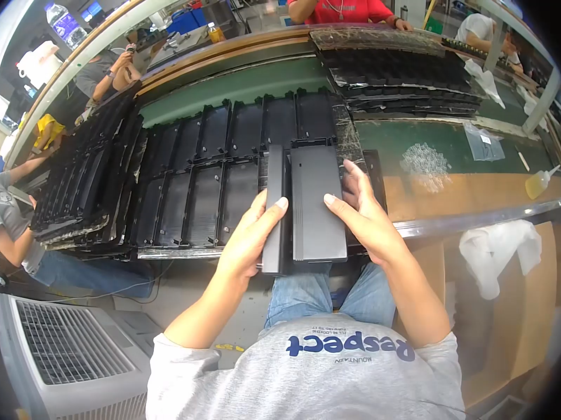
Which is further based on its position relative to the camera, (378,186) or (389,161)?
(389,161)

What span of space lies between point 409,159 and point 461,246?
243mm

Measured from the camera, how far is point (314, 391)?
15.8cm

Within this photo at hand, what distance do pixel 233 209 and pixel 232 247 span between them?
0.148 m

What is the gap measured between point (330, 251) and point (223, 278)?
13.2 cm

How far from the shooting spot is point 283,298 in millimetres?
542

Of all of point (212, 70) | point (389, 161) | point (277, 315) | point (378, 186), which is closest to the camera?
point (378, 186)

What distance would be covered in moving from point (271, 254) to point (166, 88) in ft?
2.945

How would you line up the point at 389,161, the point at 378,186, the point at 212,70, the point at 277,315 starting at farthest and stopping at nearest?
the point at 212,70, the point at 277,315, the point at 389,161, the point at 378,186

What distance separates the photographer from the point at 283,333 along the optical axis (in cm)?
26.4

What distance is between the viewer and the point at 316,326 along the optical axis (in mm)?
270

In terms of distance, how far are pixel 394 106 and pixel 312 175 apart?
0.320m

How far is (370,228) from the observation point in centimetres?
22.9

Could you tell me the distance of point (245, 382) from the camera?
0.171 meters

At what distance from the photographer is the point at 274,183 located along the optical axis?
267mm

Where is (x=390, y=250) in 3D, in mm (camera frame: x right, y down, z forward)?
(128, 46, 222)

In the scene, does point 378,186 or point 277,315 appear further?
point 277,315

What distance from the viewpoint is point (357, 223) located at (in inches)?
9.18

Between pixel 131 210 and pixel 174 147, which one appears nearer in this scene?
pixel 131 210

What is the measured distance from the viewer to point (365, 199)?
25.1 cm

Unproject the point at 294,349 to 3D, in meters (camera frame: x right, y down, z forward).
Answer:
(0.021, 0.170, 0.224)

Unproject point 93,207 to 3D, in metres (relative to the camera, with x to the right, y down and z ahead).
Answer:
(-0.340, -0.007, 0.284)

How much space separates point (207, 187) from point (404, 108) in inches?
19.30
